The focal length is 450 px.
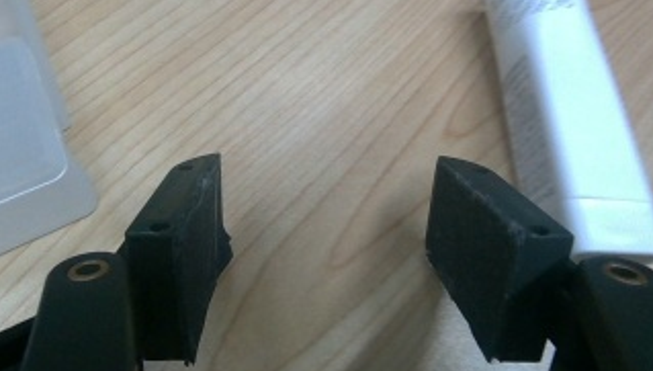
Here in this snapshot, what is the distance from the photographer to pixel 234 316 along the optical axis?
0.335 ft

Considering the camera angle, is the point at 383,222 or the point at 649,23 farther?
the point at 649,23

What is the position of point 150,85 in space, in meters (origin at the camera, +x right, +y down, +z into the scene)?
(-0.053, -0.030, 0.129)

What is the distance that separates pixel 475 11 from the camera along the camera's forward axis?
0.150 m

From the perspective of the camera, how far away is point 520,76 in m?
0.115

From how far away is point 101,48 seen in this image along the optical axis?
0.439 feet

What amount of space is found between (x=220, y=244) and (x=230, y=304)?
14mm

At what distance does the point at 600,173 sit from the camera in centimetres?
9.8

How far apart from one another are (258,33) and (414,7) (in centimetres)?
5.3

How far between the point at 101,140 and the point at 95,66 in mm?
28

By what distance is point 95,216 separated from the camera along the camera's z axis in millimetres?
110

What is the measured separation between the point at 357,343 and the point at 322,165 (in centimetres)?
4.6

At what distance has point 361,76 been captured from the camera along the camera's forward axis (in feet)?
0.443

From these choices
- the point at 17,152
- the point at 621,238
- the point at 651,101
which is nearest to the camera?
the point at 621,238

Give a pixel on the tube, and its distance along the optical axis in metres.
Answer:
(572, 126), 0.103 metres

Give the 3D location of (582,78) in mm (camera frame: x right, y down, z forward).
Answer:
(60, -25, 109)

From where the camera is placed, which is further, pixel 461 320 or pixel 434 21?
pixel 434 21

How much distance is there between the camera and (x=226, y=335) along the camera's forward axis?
10.0 centimetres
